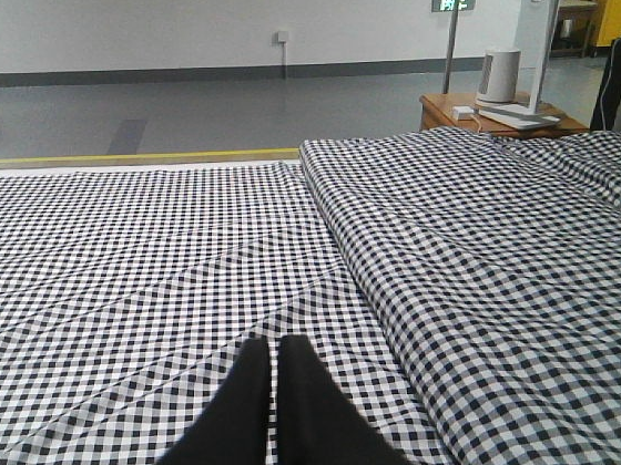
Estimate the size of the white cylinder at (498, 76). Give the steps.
True size ≈ 17.8 cm
Endpoints: (494, 101), (503, 48)
Size in pixels = √((503 − 494)² + (101 − 48)²) = 54 px
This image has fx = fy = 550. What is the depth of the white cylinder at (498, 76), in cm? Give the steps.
Distance = focal length × true size / size in pixels = 550 × 17.8 / 54 = 181.3 cm
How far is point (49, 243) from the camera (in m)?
1.123
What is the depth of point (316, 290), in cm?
92.6
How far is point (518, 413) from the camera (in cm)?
57.5
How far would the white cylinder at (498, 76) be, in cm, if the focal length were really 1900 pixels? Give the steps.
Distance = focal length × true size / size in pixels = 1900 × 17.8 / 54 = 626.3 cm
